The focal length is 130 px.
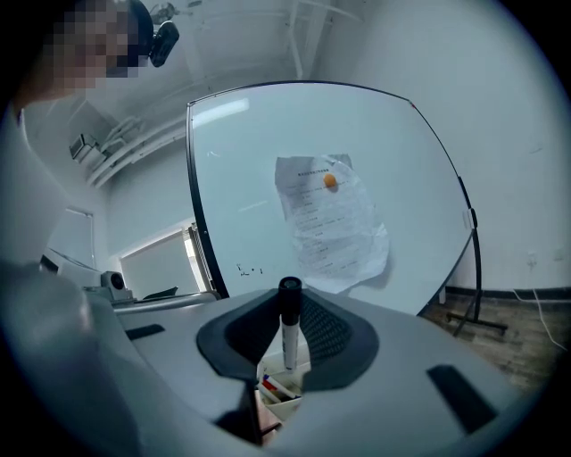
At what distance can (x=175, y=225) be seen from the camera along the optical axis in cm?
123.7

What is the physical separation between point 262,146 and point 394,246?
408 millimetres

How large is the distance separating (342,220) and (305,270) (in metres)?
0.131

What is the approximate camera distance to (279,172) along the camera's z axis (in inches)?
9.85

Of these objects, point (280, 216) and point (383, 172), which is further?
point (383, 172)

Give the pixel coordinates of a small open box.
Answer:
(284, 392)

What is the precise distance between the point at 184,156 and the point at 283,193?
6.186ft

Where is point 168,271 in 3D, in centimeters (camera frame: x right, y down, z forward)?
(-142.1, 53.5, 123.9)

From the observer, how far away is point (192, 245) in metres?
1.364

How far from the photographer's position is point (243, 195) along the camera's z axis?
0.866 ft

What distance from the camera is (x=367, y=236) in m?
0.274

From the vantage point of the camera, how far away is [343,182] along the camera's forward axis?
29.2cm

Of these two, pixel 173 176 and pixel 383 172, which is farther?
pixel 173 176

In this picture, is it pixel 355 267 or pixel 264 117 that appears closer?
pixel 355 267

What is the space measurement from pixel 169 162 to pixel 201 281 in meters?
1.537

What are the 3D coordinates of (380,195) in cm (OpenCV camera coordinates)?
(23.8, -7.9, 30.5)

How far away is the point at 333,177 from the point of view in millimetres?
286

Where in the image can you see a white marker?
(287, 333)

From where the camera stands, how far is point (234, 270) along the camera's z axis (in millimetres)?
239
